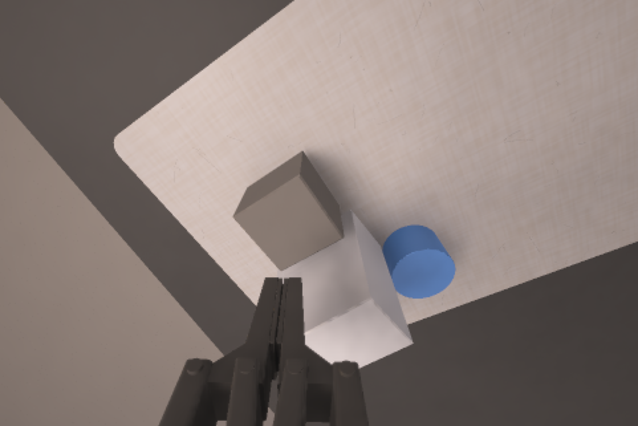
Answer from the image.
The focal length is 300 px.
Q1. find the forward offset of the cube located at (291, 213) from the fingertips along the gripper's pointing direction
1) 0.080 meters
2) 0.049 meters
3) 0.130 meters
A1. 2)

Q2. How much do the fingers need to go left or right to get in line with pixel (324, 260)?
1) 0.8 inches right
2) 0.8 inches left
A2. 1)

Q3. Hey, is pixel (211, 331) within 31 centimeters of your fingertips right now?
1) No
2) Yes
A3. 2)

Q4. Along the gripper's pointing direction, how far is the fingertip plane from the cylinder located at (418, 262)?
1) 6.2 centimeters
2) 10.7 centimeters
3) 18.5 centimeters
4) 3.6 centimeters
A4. 1)

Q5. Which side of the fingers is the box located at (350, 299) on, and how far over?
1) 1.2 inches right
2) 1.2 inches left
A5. 1)

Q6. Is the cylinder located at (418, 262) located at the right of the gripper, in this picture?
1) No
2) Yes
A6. 2)

